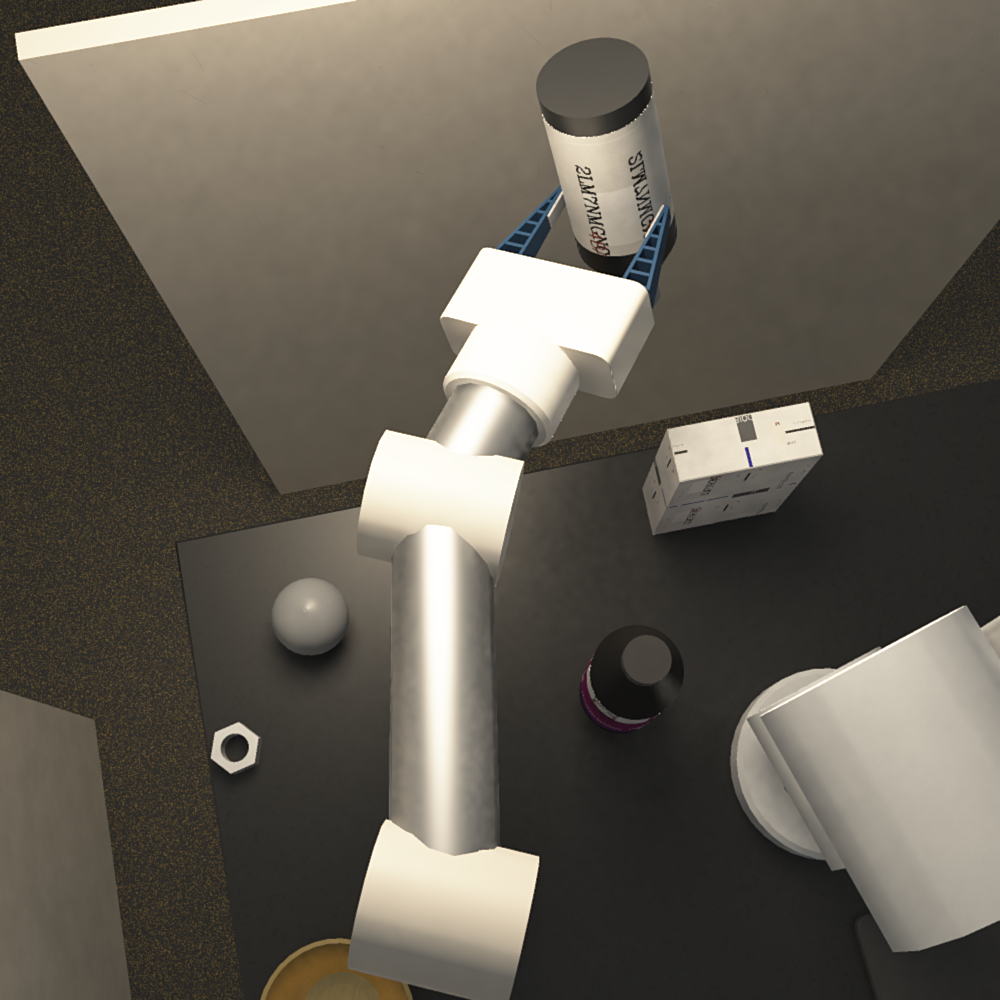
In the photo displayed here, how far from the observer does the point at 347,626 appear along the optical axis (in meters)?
1.005

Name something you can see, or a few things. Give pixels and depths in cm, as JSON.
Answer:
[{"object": "nut", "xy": [221, 744], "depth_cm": 99.4}, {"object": "box", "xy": [730, 467], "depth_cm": 89.8}]

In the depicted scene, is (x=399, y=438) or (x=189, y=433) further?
(x=189, y=433)

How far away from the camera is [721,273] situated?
4.960 feet

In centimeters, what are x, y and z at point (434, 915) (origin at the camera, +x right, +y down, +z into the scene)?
(-3.2, 20.0, 65.7)

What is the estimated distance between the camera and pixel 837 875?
0.988 m

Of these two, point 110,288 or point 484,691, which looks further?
point 110,288

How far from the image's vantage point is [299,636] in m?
0.979

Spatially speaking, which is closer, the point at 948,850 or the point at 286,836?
the point at 948,850

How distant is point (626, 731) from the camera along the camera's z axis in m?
0.996

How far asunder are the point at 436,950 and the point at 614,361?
347mm

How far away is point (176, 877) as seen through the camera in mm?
1863

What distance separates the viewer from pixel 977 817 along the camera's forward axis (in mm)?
541

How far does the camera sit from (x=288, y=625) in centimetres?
97.9

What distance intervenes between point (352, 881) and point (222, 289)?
585 mm

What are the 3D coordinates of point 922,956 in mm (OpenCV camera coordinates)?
(298, 323, 963)

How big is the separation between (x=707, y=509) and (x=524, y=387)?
0.262 m

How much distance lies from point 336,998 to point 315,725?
192 millimetres
